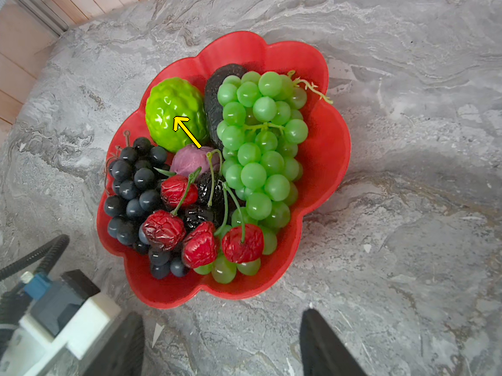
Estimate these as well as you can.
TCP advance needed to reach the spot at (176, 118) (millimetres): 203
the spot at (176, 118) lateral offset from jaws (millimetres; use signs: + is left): 37
